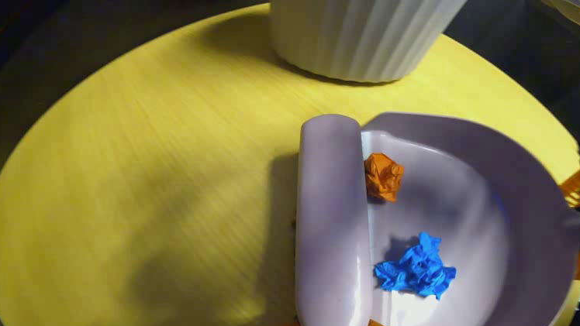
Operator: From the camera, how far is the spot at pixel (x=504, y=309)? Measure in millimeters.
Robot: The camera is 108 mm from the spot at pixel (x=504, y=309).
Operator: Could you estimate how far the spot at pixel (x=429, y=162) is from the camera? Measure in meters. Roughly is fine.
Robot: 0.19 m, roughly.
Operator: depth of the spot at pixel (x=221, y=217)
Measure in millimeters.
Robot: Somewhere near 167 mm.
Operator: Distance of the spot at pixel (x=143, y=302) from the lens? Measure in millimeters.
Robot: About 134 mm.
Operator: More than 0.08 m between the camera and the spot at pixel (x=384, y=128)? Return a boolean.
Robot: true
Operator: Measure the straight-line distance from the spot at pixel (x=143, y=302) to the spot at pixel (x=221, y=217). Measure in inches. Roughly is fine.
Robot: Roughly 4 in in a straight line.
